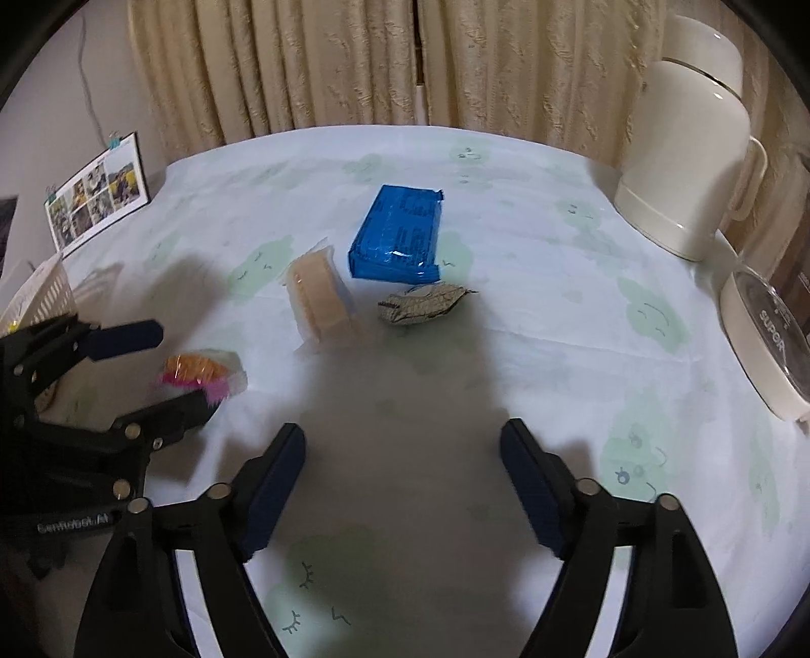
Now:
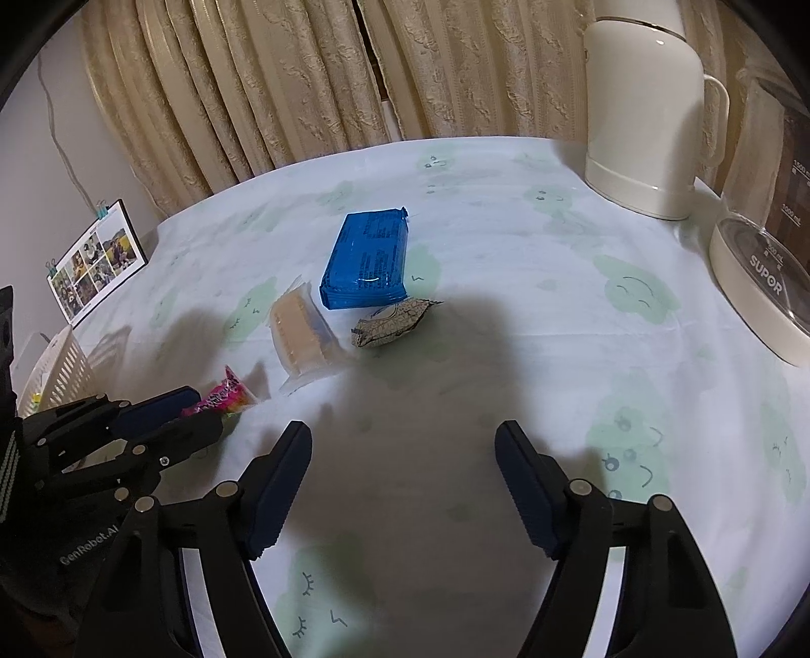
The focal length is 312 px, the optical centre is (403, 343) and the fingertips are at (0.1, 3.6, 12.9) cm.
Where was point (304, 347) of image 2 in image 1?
[327, 311]
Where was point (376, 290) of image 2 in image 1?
[408, 266]
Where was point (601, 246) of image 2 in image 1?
[624, 269]
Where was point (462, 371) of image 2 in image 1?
[490, 366]
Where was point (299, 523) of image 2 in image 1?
[302, 508]
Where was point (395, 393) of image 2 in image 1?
[421, 377]
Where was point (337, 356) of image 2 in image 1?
[362, 327]
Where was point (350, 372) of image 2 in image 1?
[373, 348]
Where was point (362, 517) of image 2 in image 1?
[375, 507]
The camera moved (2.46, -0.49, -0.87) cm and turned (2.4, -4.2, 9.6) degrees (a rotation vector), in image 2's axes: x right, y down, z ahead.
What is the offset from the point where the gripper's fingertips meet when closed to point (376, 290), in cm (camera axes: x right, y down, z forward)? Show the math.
Same point in image 1: (408, 266)
Lens distortion: small
Corrected for the turn = (408, 266) rotated by (-2.4, 4.2, -9.6) degrees = (419, 278)
Disparity in x = 419 − 376 = 43 px
Pixels from centre = 419 − 403 = 16 px
Depth = (focal length × move right − pixels from centre × move ahead) / disparity = (312 × 2.46 − 16 × (-0.87)) / 43 = (767.52 − (-13.92)) / 43 = 781.44 / 43 = 18.2 cm
Right of the camera = (x − centre x) × depth / focal length = (376 − 403) × 18.2 / 312 = -1.6 cm
Down from the camera = (y − centre y) × depth / focal length = (290 − 343) × 18.2 / 312 = -3.1 cm
From the fingertips = (right, down, depth) − fingertips = (-1.6, -3.1, 18.2) − (0.1, 3.6, 12.9) = (-1.7, -6.7, 5.3) cm
Would closing now pinch that exact spot? no
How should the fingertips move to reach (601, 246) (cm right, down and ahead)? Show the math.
Same point in image 1: (624, 269)
Lens distortion: too large to triangulate
Estimated depth ≈ 18.1 cm
Right of the camera ≈ 14.1 cm
Down from the camera ≈ -6.9 cm
From the fingertips = (right, down, depth) − fingertips = (14.1, -6.9, 18.1) − (0.1, 3.6, 12.9) = (14.0, -10.5, 5.2) cm
Would closing now pinch that exact spot? no
